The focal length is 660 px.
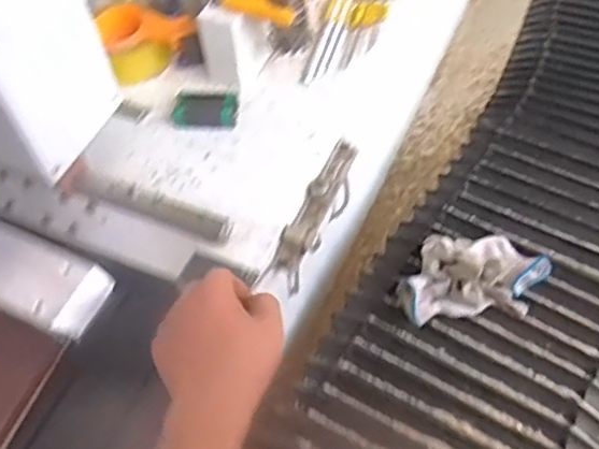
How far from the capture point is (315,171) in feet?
2.64

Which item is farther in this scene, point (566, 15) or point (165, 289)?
point (566, 15)

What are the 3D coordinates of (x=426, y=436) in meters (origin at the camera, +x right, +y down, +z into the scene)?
(0.147, 0.246, 0.766)

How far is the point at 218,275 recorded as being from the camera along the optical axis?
531 mm

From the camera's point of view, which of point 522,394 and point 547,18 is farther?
point 547,18

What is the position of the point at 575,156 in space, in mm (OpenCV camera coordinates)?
(399, -99, 960)

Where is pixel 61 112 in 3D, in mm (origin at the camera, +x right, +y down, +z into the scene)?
(-272, -129, 744)

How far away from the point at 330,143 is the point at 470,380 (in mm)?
338

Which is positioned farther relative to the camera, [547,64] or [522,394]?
[547,64]

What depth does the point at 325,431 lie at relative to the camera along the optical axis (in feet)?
2.56

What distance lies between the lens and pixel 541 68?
106.5 centimetres

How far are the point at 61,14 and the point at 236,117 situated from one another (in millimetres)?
246

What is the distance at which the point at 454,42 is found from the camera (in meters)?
1.39

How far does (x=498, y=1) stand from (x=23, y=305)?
4.219ft

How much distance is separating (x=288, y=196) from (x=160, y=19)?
0.31 metres

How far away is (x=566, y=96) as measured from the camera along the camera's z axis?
1.03 meters

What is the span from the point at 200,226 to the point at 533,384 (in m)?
0.44

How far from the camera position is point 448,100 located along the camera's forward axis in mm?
1290

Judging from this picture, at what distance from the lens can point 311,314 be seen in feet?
3.06

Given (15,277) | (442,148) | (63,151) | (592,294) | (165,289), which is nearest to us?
(15,277)

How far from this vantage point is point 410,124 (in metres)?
1.26

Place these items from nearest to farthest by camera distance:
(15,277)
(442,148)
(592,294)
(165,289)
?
(15,277)
(165,289)
(592,294)
(442,148)

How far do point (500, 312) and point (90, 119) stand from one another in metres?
0.56
